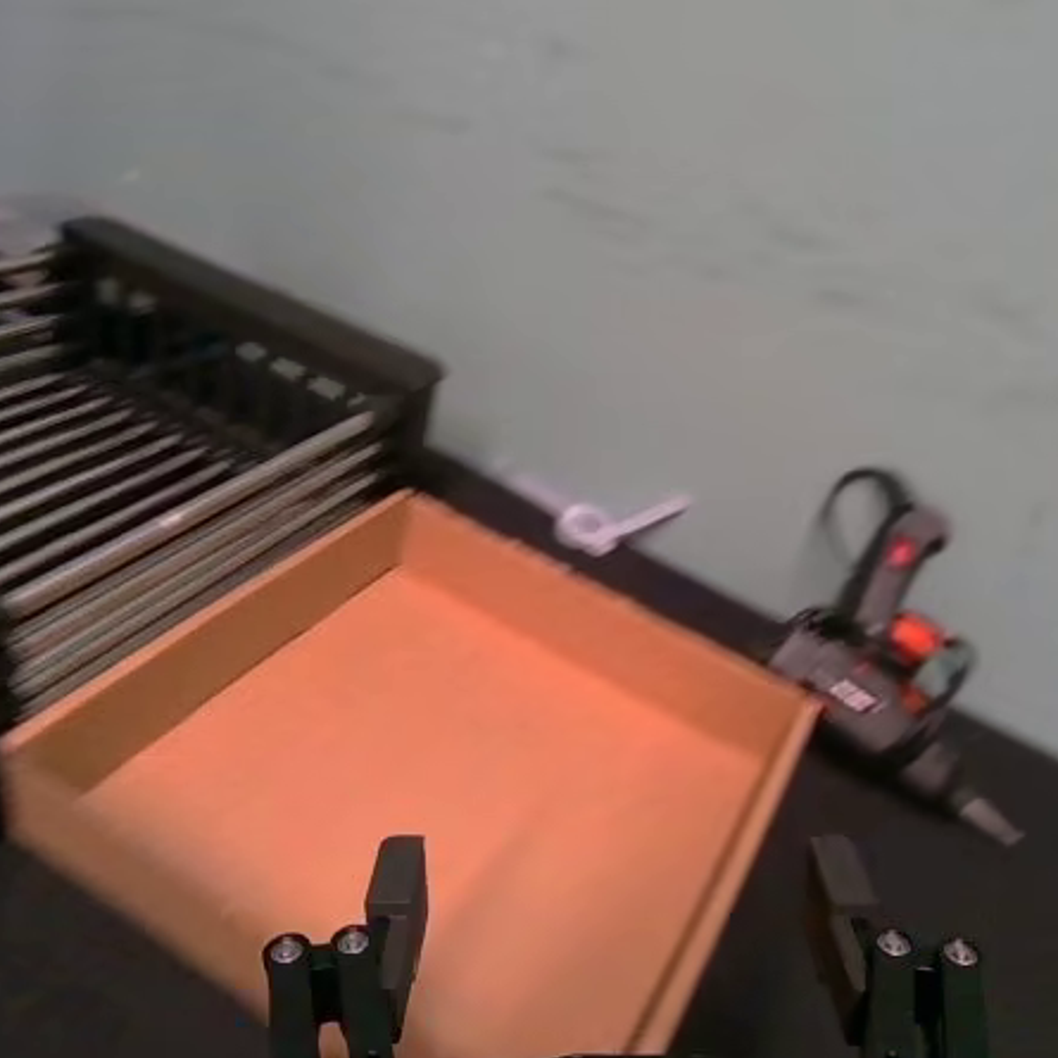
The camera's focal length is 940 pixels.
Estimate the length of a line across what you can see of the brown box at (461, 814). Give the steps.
Actual span ≈ 20.0 cm
Edge pixels: (140, 651), (712, 943)
Apparent span = √((712 - 140)² + (943 - 651)²) = 642 px
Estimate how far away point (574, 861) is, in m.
0.325
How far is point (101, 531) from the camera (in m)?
0.387
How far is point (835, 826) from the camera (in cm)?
37.0
